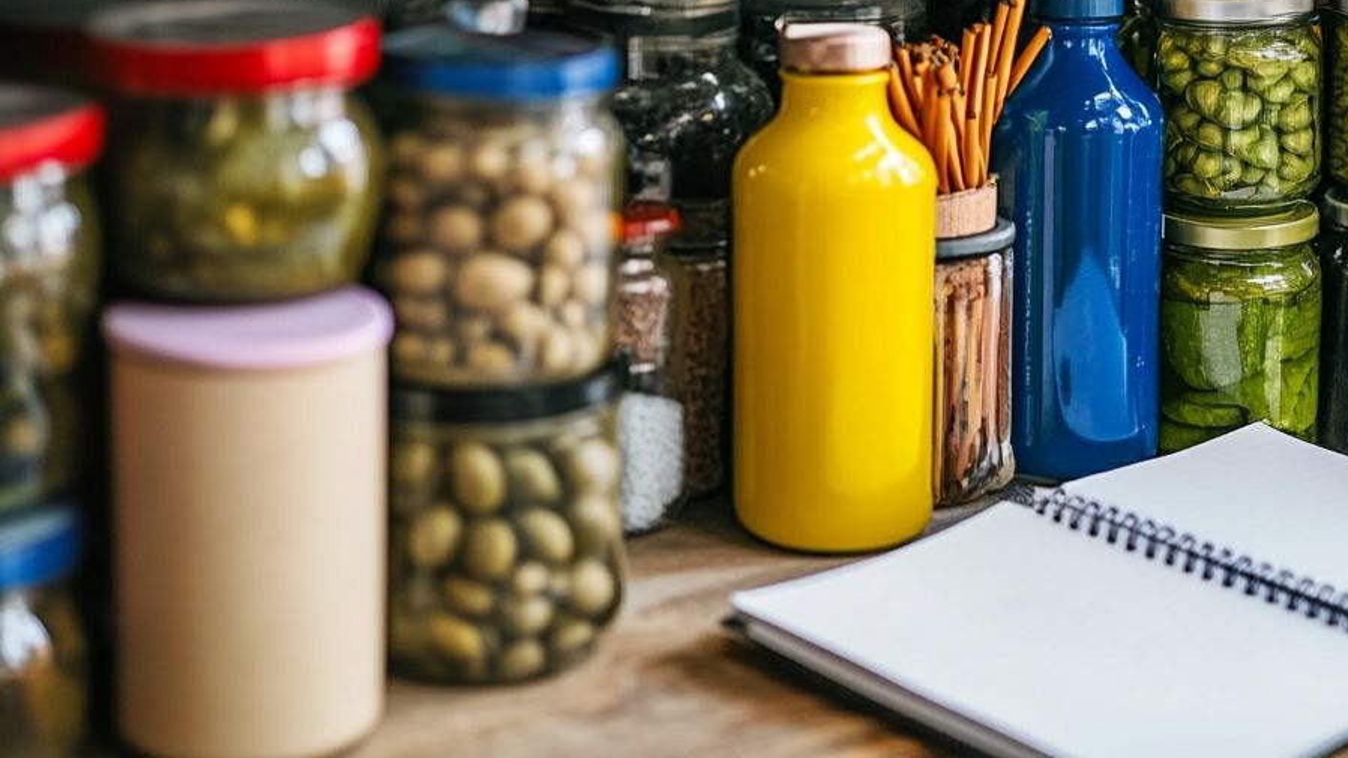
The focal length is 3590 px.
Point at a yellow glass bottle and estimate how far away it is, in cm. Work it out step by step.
Position in the image: (833, 305)
Edges: (833, 24), (833, 550)
Span in the image = 550 - 24 = 526 px
Physical span ≈ 19.3 cm
Depth = focal length × physical span / span in the image = 3590 × 19.3 / 526 = 131.7 cm
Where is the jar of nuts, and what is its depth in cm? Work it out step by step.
Position in the image: (499, 207)
Edges: (499, 385), (502, 36)
Span in the image = √((502 - 499)² + (385 - 36)²) = 349 px
Physical span ≈ 11.6 cm
Depth = focal length × physical span / span in the image = 3590 × 11.6 / 349 = 119.3 cm
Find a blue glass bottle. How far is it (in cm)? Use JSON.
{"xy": [1084, 240], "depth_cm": 139.9}
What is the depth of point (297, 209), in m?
1.142
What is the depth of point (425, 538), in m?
1.201
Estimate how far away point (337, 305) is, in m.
1.159
